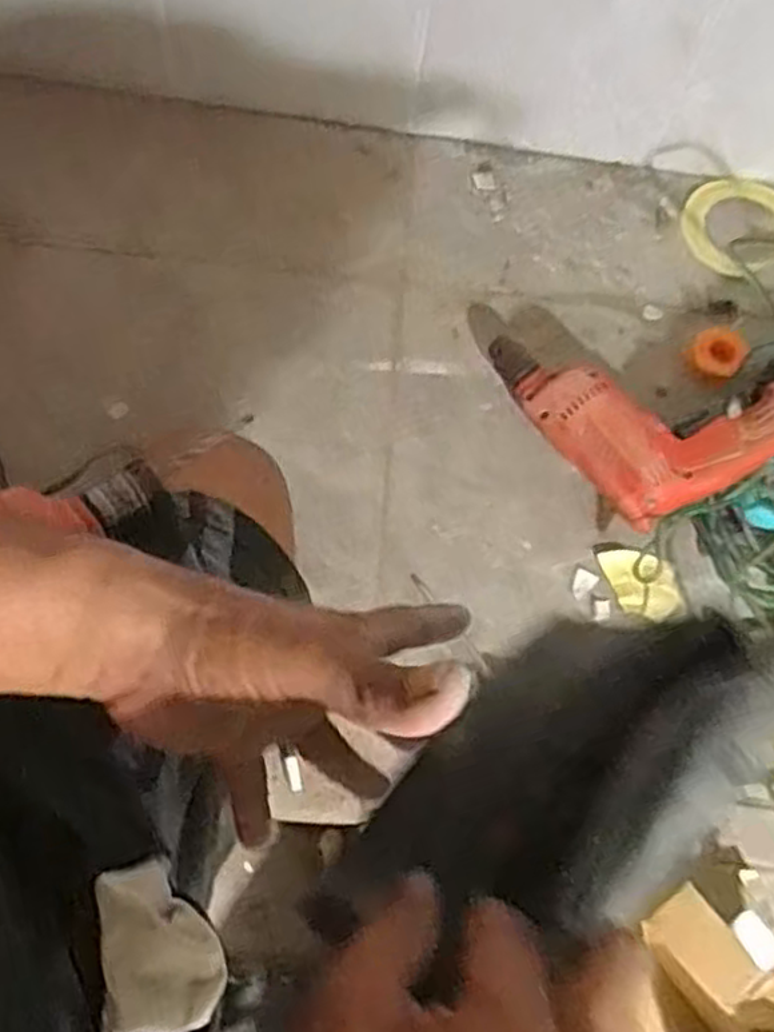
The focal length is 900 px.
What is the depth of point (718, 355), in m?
0.831
